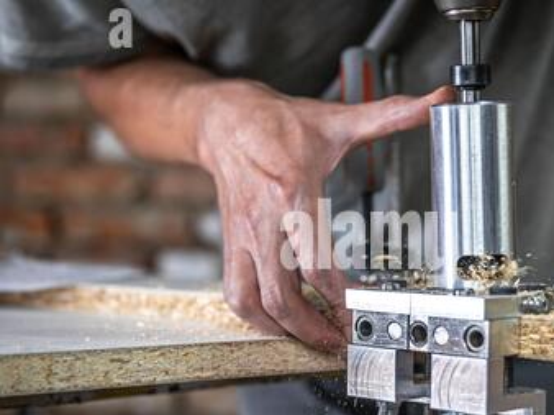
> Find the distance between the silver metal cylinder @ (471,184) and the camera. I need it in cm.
109.3
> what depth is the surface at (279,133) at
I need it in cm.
127.7
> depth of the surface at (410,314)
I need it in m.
1.097
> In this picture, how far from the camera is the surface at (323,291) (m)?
1.241
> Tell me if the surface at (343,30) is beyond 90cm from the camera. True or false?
true
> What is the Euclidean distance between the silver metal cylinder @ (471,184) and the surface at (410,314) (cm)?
8.2
